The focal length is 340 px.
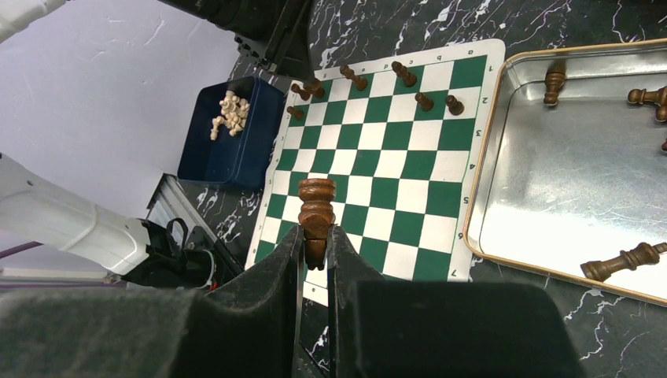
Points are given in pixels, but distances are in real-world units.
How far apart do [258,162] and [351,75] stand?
204 millimetres

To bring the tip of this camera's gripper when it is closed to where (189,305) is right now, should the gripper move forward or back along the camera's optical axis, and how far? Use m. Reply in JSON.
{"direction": "back", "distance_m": 0.114}

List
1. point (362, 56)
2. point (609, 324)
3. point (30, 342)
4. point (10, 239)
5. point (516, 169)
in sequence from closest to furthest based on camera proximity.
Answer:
point (30, 342) → point (609, 324) → point (516, 169) → point (362, 56) → point (10, 239)

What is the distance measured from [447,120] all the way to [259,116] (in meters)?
0.297

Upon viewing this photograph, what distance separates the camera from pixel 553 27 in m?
0.338

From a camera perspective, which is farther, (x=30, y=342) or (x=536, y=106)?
(x=536, y=106)

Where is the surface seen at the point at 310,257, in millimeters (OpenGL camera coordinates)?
(-10, -27, -140)

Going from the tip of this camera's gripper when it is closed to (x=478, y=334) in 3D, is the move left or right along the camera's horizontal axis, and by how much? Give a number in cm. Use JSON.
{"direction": "right", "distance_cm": 2.1}

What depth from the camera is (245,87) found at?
23.58 inches

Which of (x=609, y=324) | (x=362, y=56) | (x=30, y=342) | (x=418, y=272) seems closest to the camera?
(x=30, y=342)

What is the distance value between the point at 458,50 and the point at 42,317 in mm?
439

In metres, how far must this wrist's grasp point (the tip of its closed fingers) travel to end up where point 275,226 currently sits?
0.376

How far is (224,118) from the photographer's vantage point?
26.45 inches

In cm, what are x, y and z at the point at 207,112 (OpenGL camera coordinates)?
(-25.0, 15.8, -67.0)

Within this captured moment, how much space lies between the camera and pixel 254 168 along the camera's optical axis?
543mm

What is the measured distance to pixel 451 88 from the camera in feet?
1.278

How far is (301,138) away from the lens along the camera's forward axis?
525 millimetres

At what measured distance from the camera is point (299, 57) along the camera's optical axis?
403mm

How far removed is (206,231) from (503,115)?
52.2 cm

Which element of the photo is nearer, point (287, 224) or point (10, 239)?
point (287, 224)

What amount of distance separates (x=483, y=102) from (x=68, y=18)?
65.3 centimetres

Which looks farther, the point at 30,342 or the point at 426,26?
the point at 426,26

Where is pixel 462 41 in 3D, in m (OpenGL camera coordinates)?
(0.150, 0.177, -0.397)

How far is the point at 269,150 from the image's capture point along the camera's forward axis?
56.4 cm

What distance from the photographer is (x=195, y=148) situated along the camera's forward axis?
65.6 centimetres

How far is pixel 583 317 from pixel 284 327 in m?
0.294

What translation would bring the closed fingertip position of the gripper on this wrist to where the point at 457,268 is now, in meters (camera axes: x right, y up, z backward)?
(0.131, -0.058, -0.189)
